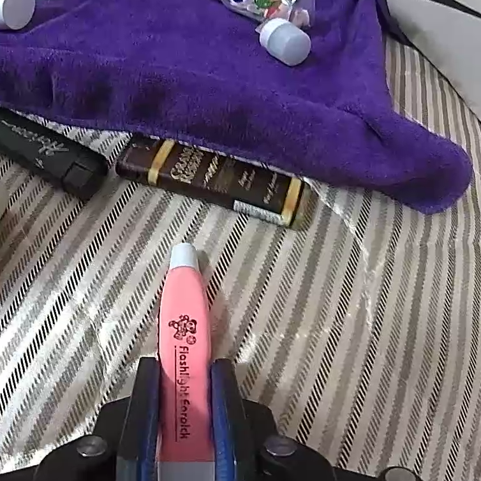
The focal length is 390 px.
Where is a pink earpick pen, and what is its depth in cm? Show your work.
Pixel: (183, 337)
Opposite edges: (161, 376), (208, 376)
Apparent size = 208 − 161 = 47 px
Physical size ≈ 1.4 cm
Distance from the camera = focal length × physical size / apparent size = 390 × 1.4 / 47 = 11.6 cm
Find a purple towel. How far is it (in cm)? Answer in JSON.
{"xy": [91, 57], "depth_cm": 14.6}
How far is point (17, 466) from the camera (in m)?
0.109
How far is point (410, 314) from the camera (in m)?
0.135
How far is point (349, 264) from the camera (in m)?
0.145
